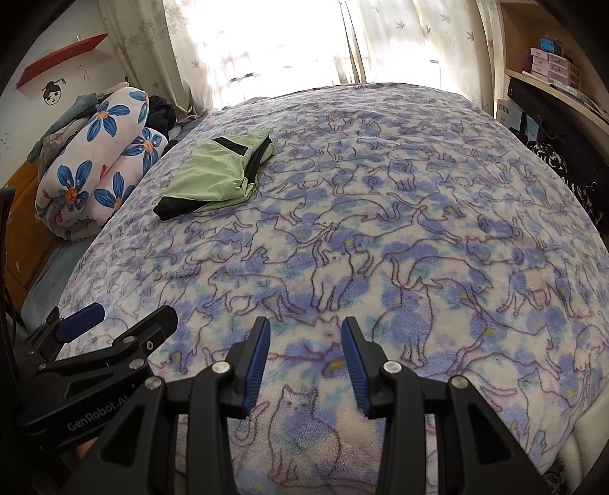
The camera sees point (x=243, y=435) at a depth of 17.1 centimeters.
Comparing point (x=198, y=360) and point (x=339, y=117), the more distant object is point (x=339, y=117).
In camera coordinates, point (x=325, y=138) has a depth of 57.4 centimeters.
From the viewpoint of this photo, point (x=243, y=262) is 34.6 centimeters away.
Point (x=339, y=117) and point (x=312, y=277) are 60.5 centimeters apart.
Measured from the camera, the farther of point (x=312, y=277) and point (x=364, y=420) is point (x=312, y=277).
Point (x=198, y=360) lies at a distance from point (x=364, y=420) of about 19.9 centimeters.
